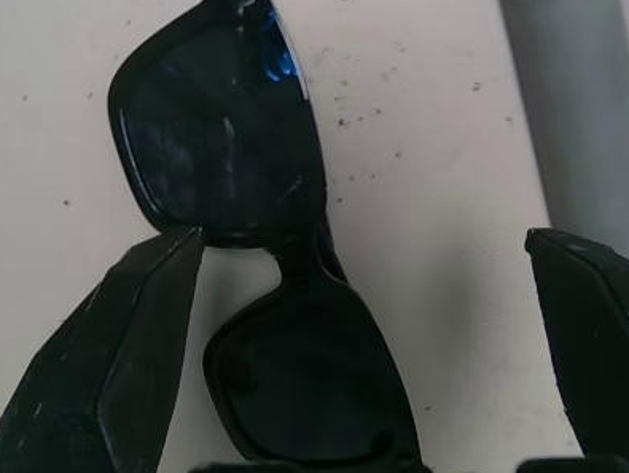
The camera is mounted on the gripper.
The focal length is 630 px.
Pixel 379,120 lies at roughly 18 centimeters from the camera.
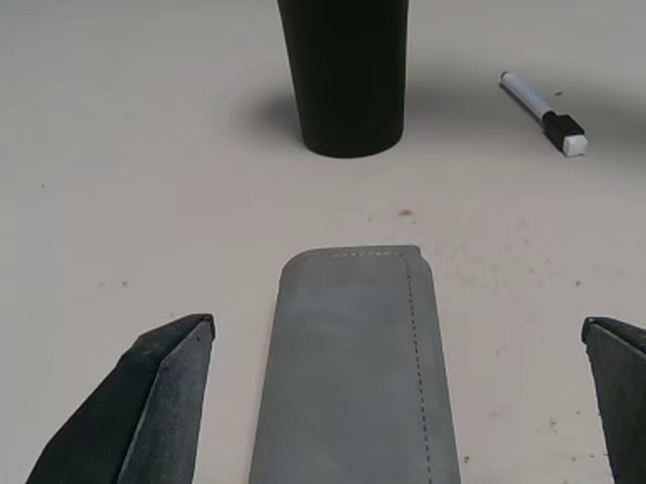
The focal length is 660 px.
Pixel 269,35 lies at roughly 58 centimeters from the camera.
